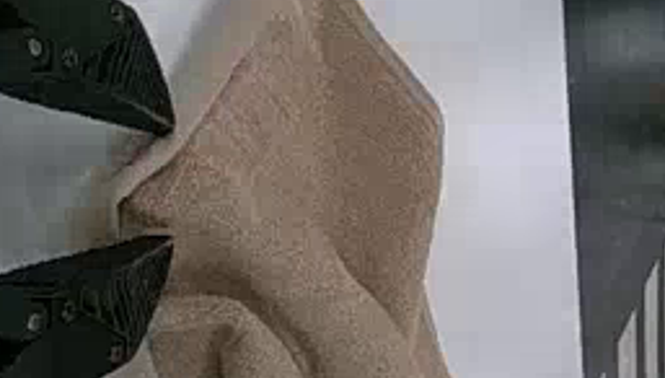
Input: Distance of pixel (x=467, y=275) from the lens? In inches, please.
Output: 16.7 inches
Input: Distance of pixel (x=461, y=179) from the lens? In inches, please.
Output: 16.3 inches
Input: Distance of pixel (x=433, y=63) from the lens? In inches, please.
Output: 14.8 inches
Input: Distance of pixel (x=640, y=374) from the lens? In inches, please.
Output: 187.1 inches
